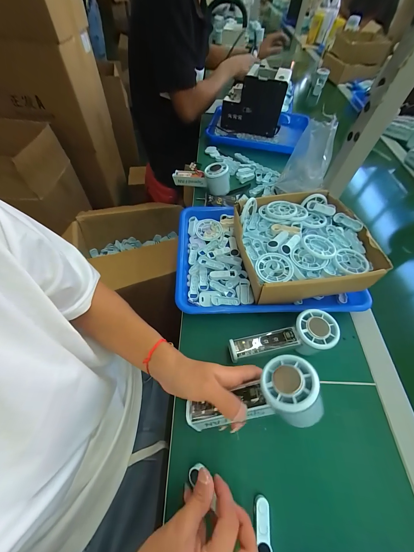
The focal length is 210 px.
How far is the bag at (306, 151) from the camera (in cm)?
45.6
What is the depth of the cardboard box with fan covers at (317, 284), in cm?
39.3
